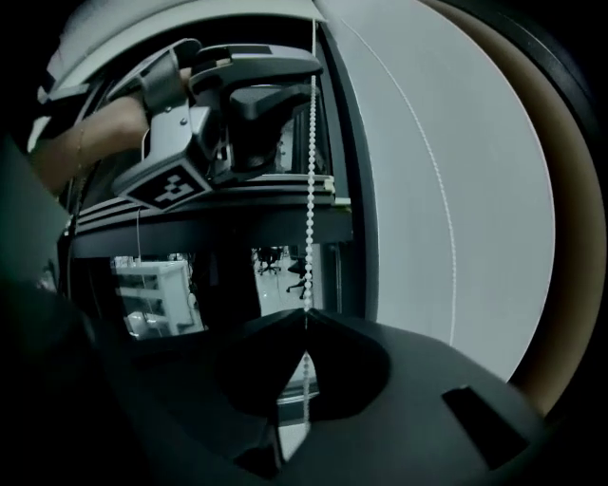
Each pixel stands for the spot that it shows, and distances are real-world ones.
The direct distance between point (177, 174) and point (320, 110) works out to 13.7 inches.
Comparing point (320, 110) and point (182, 230), the more distant object is point (320, 110).
The depth at point (284, 243) is 10.1 inches.
